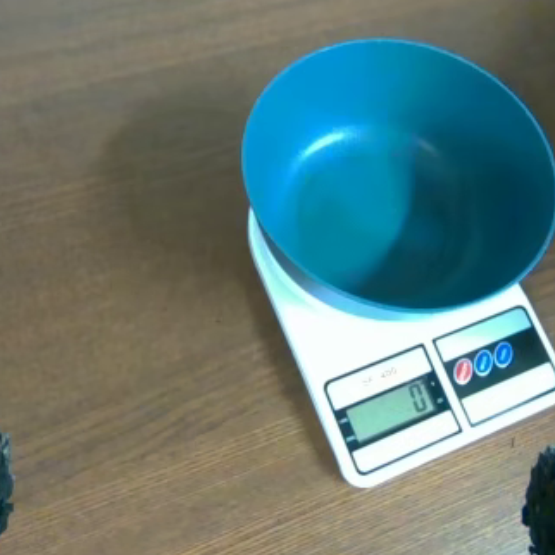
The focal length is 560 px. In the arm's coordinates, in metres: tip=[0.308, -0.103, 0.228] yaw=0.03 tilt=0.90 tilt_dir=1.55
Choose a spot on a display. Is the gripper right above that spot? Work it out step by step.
Display: pixel (399, 405)
Spot straight below the gripper: (248, 520)
Error right in the picture ≈ 0.086 m
Error up in the picture ≈ 0.062 m
Picture right, in the arm's axes = (cos(yaw), sin(yaw)) = (cos(0.03), sin(0.03)) = (1.000, 0.030)
Picture up, in the arm's axes = (-sin(yaw), cos(yaw)) = (-0.030, 1.000)
Move = error right × picture right + error up × picture up = 0.086 × (1.000, 0.030) + 0.062 × (-0.030, 1.000) = (0.084, 0.065) m
Goal = tip + move = (0.308, -0.103) + (0.084, 0.065) = (0.392, -0.038) m
Distance to move = √(0.084² + 0.065²) = 0.106 m
Lined up (within 0.02 m)? 0.106 ≥ 0.02, so no
